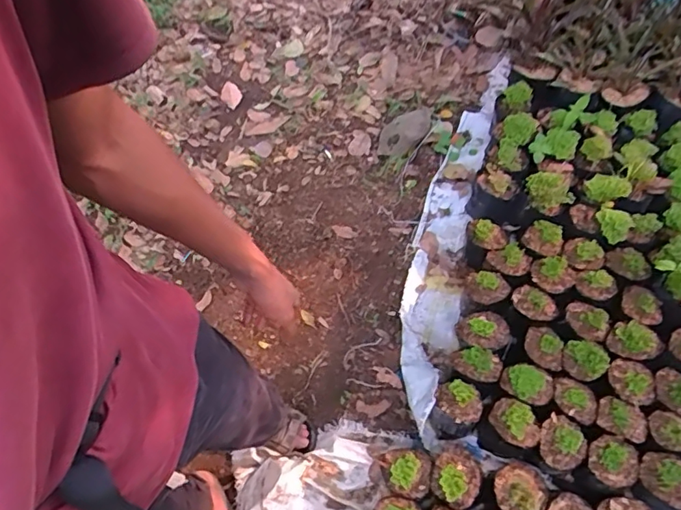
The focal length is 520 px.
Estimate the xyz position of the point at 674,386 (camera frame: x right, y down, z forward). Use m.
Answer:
(0.777, 0.306, 1.202)

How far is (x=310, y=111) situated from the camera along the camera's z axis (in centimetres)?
206.7

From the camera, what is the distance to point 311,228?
1770 millimetres

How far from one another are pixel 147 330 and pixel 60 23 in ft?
0.916

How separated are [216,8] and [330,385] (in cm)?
190.3

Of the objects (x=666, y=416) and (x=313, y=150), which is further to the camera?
(x=313, y=150)

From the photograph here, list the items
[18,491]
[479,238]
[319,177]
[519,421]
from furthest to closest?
[319,177] > [479,238] > [519,421] > [18,491]

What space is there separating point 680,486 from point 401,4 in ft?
6.523

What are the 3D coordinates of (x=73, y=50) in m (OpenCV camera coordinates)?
(-0.157, -0.120, 0.303)

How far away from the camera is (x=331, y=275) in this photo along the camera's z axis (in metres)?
1.674

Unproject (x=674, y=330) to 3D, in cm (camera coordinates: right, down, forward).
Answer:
(81.5, 18.5, 126.1)

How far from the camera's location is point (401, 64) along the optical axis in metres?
2.144

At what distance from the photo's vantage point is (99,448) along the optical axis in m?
0.383

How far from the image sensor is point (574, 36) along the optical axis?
1.758 m

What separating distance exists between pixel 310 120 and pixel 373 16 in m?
0.601

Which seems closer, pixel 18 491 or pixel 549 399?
pixel 18 491

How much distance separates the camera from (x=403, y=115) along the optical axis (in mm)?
1855

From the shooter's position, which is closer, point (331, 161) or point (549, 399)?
point (549, 399)

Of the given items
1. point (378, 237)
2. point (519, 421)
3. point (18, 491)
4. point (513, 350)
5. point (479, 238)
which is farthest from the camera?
point (378, 237)

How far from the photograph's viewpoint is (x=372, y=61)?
219.5 cm

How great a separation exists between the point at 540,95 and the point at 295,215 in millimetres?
910

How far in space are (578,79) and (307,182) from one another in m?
0.983

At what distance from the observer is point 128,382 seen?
426 millimetres
